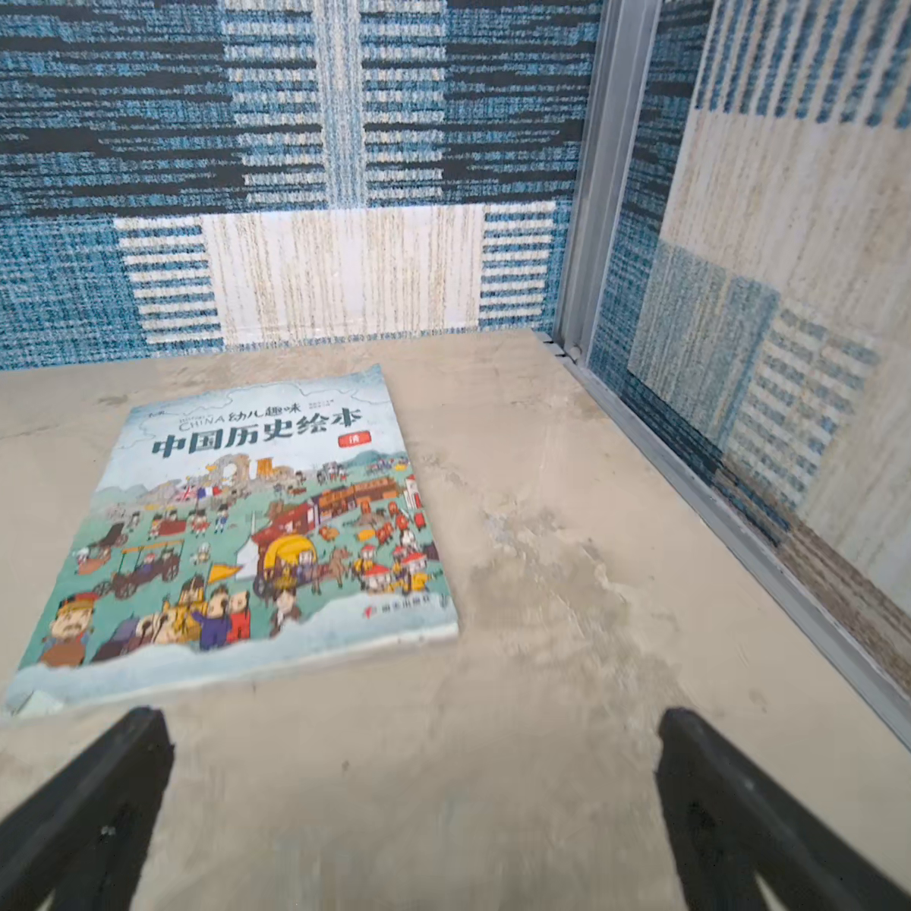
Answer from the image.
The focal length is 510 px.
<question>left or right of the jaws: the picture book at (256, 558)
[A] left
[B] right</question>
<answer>A</answer>
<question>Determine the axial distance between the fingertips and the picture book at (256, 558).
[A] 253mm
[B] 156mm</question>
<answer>B</answer>
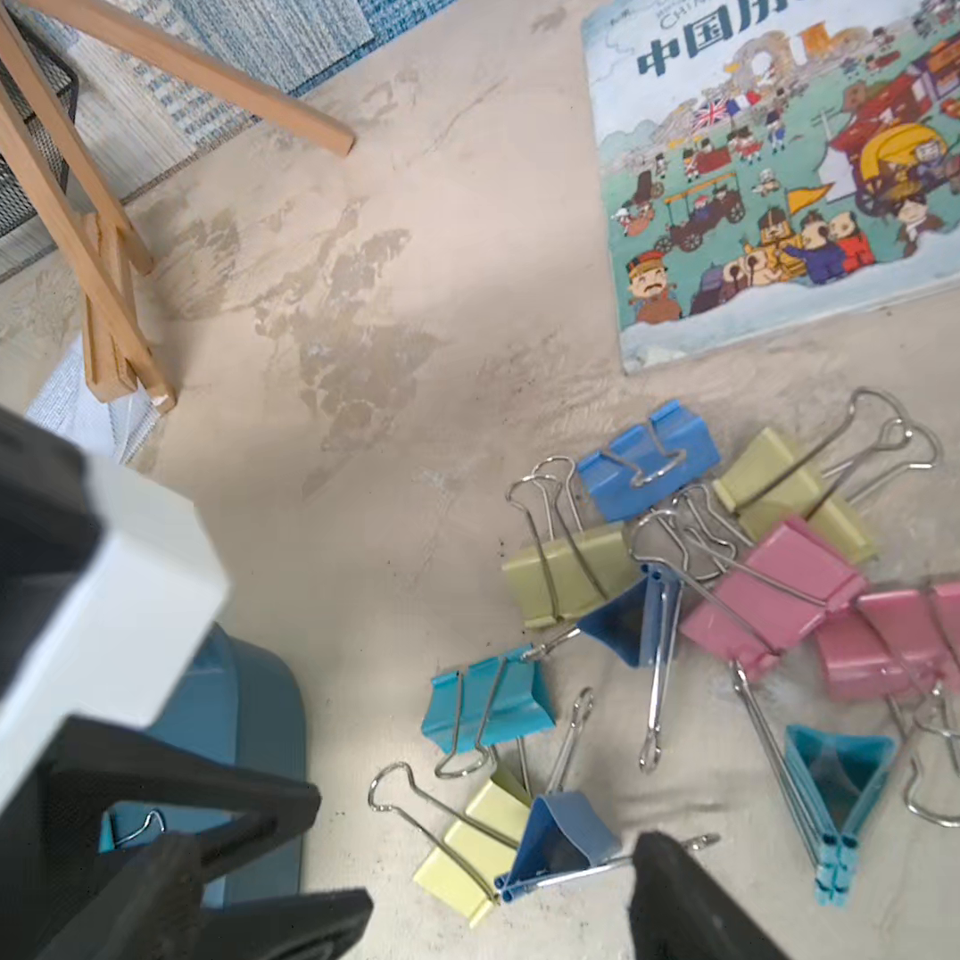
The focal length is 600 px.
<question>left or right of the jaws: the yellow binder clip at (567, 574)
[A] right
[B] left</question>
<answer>A</answer>
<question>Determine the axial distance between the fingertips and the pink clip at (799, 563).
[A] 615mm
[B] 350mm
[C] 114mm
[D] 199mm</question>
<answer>C</answer>
